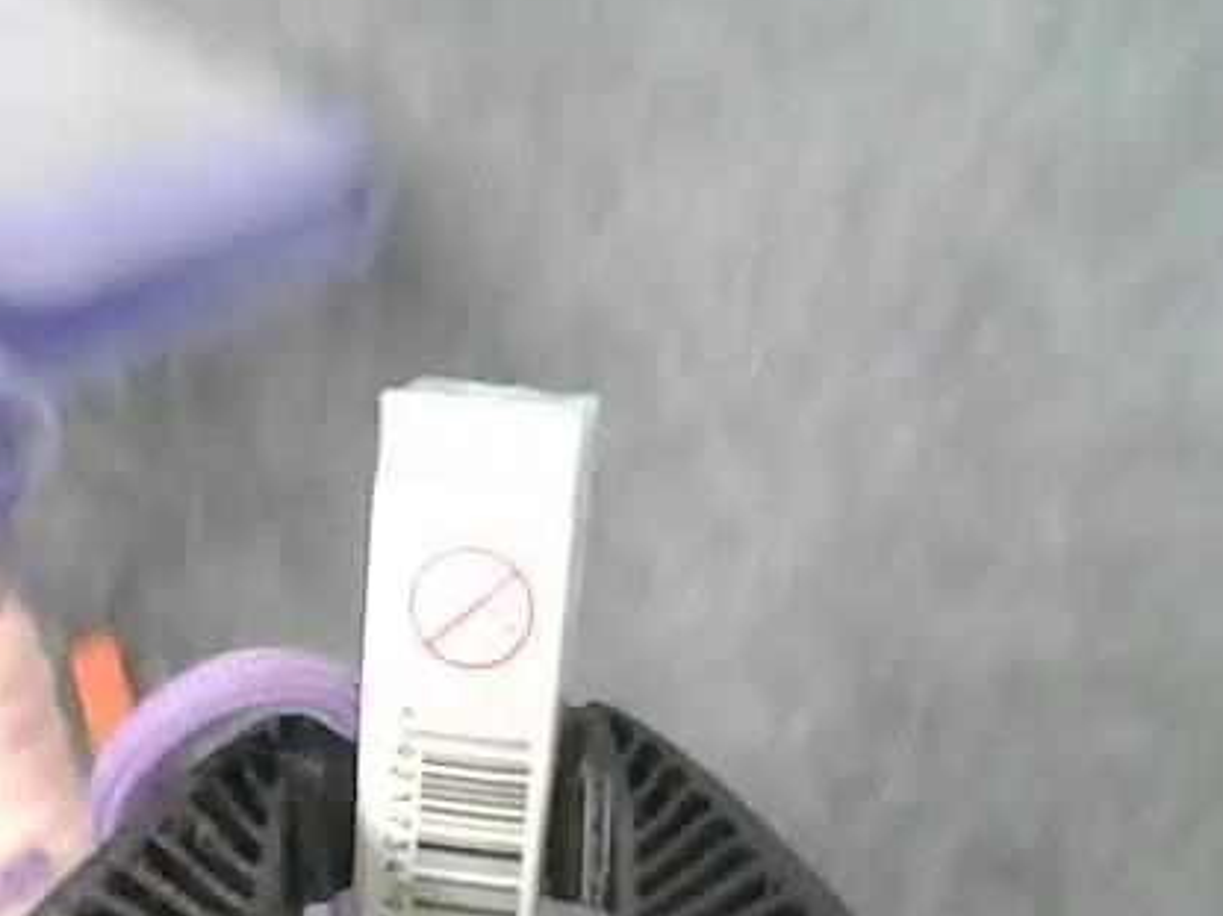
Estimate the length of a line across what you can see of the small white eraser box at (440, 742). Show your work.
True size ≈ 1.7 cm
Edge pixels: (362, 733), (552, 755)
Apparent size = √((552 − 362)² + (755 − 733)²) = 191 px
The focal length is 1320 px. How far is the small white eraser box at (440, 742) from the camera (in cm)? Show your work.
Depth = focal length × true size ÷ apparent size = 1320 × 1.7 ÷ 191 = 11.7 cm
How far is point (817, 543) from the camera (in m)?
0.29
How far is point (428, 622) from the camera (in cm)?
11.1
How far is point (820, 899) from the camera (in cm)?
9.9
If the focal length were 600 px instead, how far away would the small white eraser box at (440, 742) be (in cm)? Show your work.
Depth = focal length × true size ÷ apparent size = 600 × 1.7 ÷ 191 = 5.3 cm
